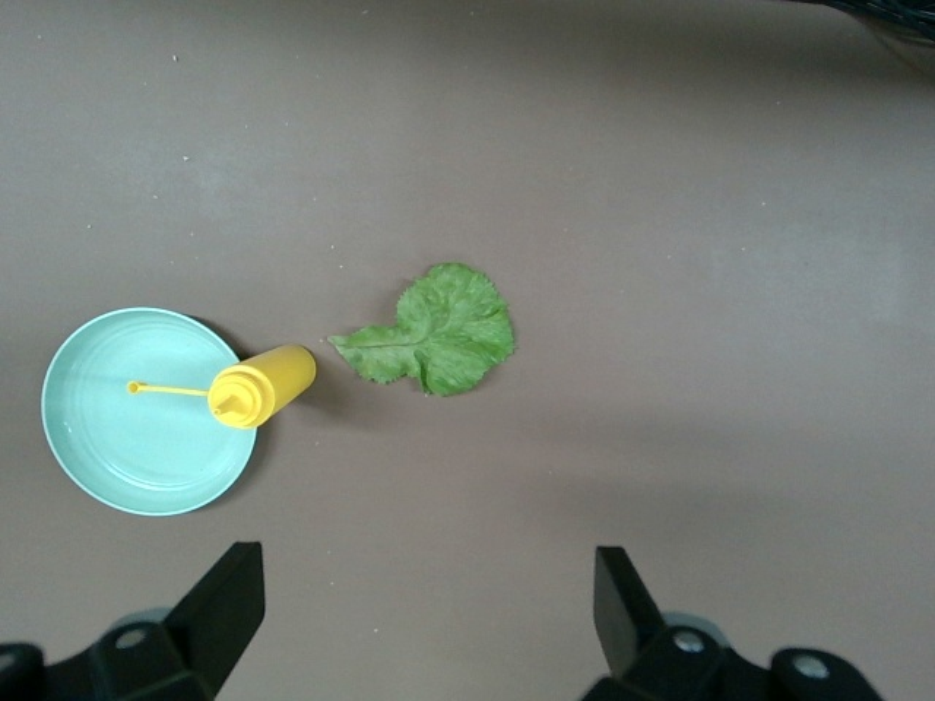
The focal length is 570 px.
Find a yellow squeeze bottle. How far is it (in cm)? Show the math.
Position in the image: (254, 387)
Edge pixels: (250, 359), (275, 410)
Span in the image = √((275 - 250)² + (410 - 359)²) = 57 px
Physical span ≈ 4.4 cm
Distance from the camera = focal length × physical span / span in the image = 570 × 4.4 / 57 = 44.0 cm
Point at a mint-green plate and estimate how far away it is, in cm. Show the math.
Position in the image: (151, 453)
Edge pixels: (120, 309), (170, 514)
Span in the image = √((170 - 120)² + (514 - 309)²) = 211 px
Physical span ≈ 20.1 cm
Distance from the camera = focal length × physical span / span in the image = 570 × 20.1 / 211 = 54.3 cm
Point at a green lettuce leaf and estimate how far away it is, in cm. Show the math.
Position in the image: (453, 332)
Edge pixels: (374, 381), (498, 296)
Span in the image = √((498 - 374)² + (381 - 296)²) = 150 px
Physical span ≈ 14.4 cm
Distance from the camera = focal length × physical span / span in the image = 570 × 14.4 / 150 = 54.7 cm
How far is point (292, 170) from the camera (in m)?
0.53
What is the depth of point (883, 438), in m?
0.57
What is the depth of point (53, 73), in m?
0.51
